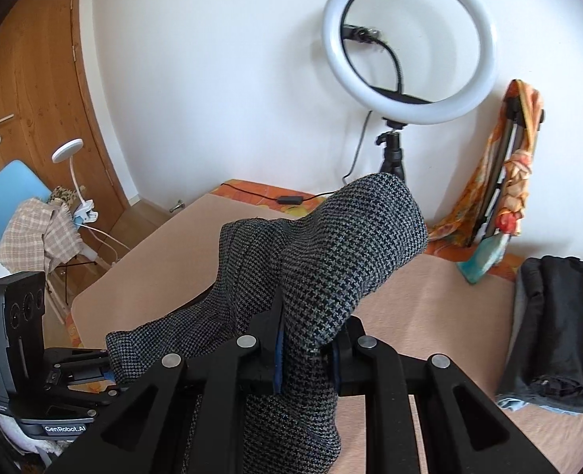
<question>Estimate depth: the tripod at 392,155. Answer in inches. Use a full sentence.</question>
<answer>The tripod at 392,155 has a depth from the camera of 13.0 inches.</answer>
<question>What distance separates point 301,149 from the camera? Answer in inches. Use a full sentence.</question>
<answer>The camera sees point 301,149 at a depth of 21.2 inches.</answer>
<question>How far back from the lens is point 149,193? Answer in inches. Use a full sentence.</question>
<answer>Looking through the camera, point 149,193 is about 53.9 inches away.</answer>
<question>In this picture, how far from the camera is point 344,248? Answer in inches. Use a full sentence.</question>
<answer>Seen from the camera, point 344,248 lies at a depth of 3.8 inches.</answer>
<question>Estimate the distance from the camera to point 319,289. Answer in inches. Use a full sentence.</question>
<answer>The distance between the camera and point 319,289 comes out to 3.5 inches.</answer>
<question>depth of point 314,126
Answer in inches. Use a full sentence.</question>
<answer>Point 314,126 appears at a camera distance of 18.9 inches.</answer>
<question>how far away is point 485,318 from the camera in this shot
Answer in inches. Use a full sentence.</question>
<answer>As far as I can tell, point 485,318 is 10.8 inches from the camera.</answer>
